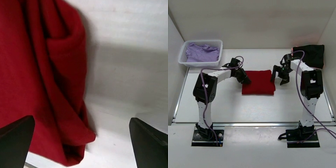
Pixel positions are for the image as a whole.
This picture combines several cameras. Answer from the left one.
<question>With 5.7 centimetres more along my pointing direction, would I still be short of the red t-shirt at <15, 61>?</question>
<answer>nope</answer>
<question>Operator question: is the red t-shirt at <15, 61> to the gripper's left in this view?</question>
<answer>yep</answer>
